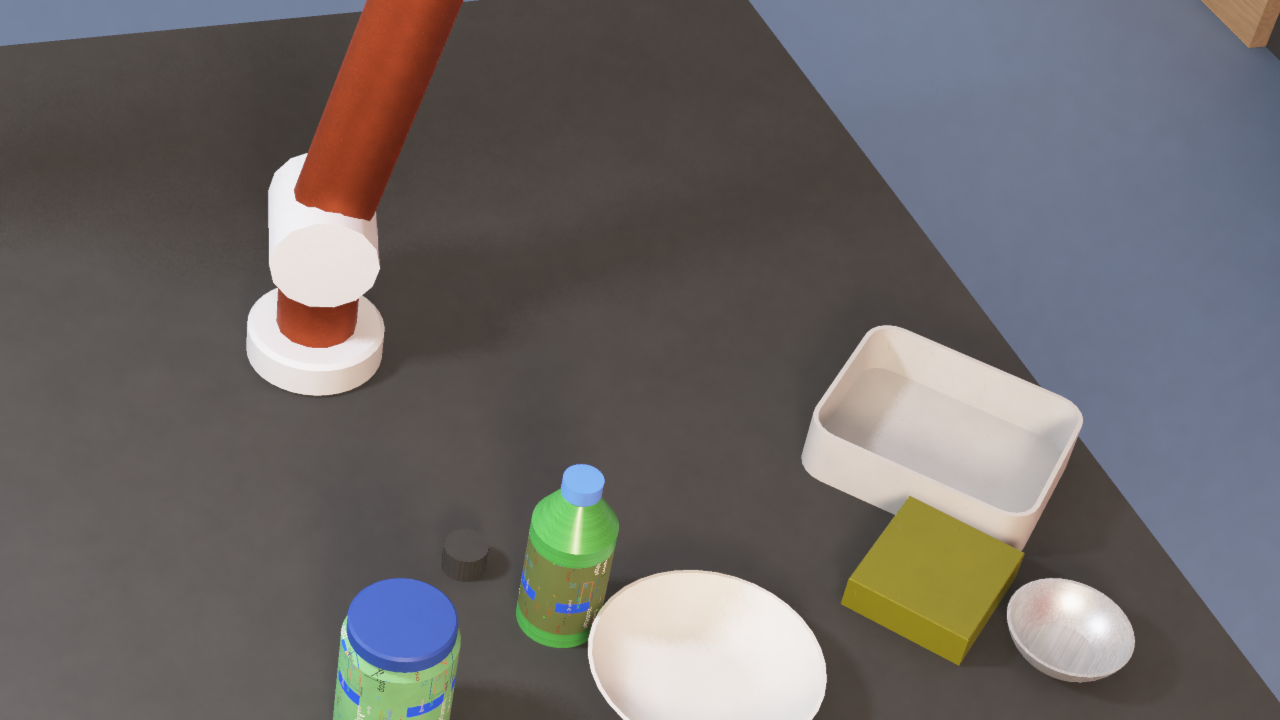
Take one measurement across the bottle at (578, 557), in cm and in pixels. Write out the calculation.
Real size ≈ 6.3 cm
Endpoints: (527, 547), (611, 564)
Apparent size = √((611 − 527)² + (564 − 547)²) = 86 px
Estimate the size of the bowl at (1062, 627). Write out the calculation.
Real size ≈ 10.1 cm
Endpoints: (1009, 601), (1128, 660)
Apparent size = √((1128 − 1009)² + (660 − 601)²) = 133 px
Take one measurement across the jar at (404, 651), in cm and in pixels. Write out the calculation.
Real size ≈ 8.0 cm
Endpoints: (340, 646), (458, 657)
Apparent size = √((458 − 340)² + (657 − 646)²) = 119 px
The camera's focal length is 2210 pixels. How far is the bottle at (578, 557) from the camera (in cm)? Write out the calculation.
Distance = focal length × real size ÷ apparent size = 2210 × 6.3 ÷ 86 = 161.9 cm
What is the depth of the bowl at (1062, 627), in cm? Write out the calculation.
Distance = focal length × real size ÷ apparent size = 2210 × 10.1 ÷ 133 = 167.8 cm
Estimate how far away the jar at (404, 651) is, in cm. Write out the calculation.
Distance = focal length × real size ÷ apparent size = 2210 × 8.0 ÷ 119 = 148.6 cm
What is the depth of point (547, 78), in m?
2.220
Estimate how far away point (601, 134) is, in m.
2.162
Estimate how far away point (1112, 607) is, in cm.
174.1
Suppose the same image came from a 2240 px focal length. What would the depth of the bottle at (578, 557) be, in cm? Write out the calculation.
Distance = focal length × real size ÷ apparent size = 2240 × 6.3 ÷ 86 = 164.1 cm
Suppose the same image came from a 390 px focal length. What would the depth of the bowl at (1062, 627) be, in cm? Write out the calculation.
Distance = focal length × real size ÷ apparent size = 390 × 10.1 ÷ 133 = 29.6 cm
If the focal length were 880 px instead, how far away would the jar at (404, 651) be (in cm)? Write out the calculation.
Distance = focal length × real size ÷ apparent size = 880 × 8.0 ÷ 119 = 59.2 cm
